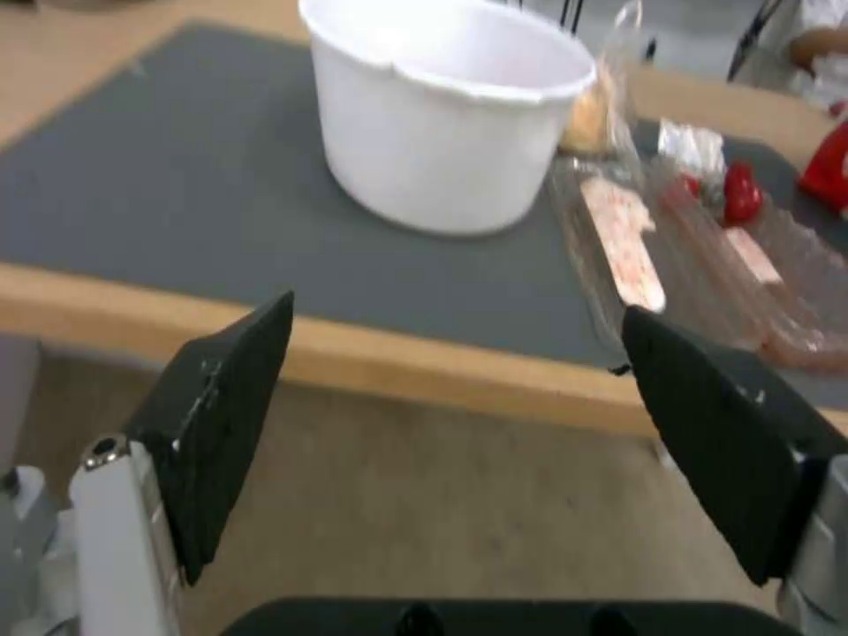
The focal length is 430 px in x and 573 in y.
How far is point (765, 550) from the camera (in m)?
0.079
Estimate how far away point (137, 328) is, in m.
0.238
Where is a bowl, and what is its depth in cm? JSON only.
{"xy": [447, 109], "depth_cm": 25.8}
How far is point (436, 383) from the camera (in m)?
0.253
